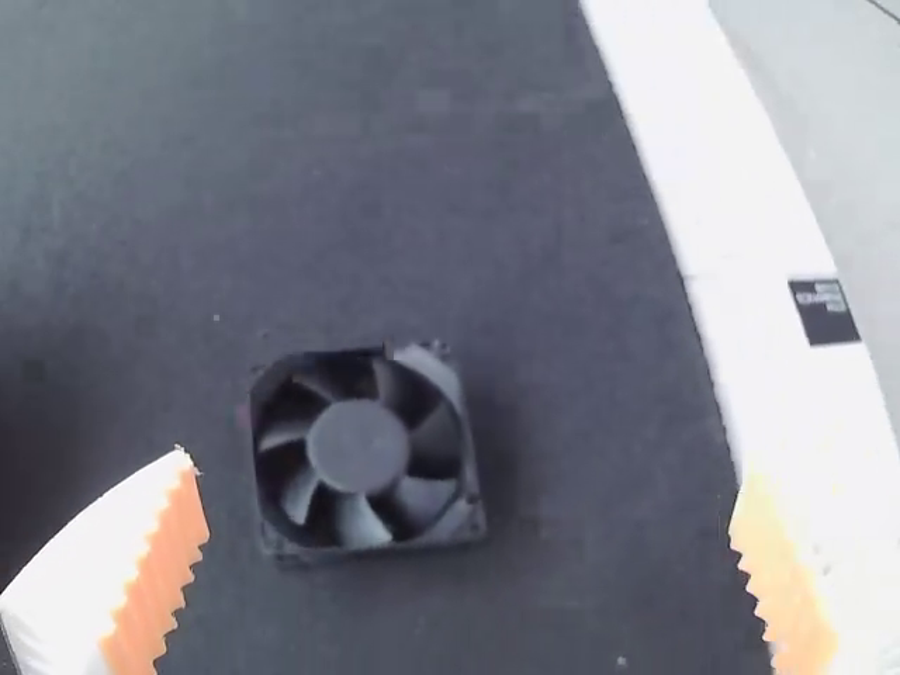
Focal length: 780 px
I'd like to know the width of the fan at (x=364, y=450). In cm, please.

roughly 9.1 centimetres

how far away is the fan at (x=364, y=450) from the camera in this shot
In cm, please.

roughly 31.7 centimetres

